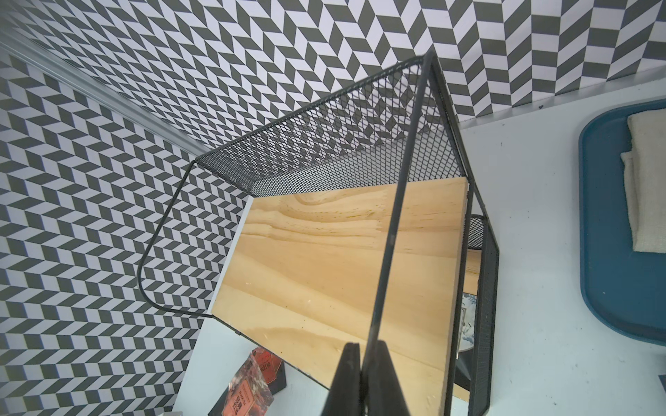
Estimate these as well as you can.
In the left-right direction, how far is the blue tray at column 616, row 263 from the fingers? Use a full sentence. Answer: With respect to the gripper tips, the lateral displacement of the blue tray is 0.26 m right.
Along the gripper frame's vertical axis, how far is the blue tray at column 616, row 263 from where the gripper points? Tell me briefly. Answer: It's 0.05 m down.
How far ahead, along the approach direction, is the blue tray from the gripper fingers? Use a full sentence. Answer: The along-axis distance from the fingertips to the blue tray works out to 0.12 m.
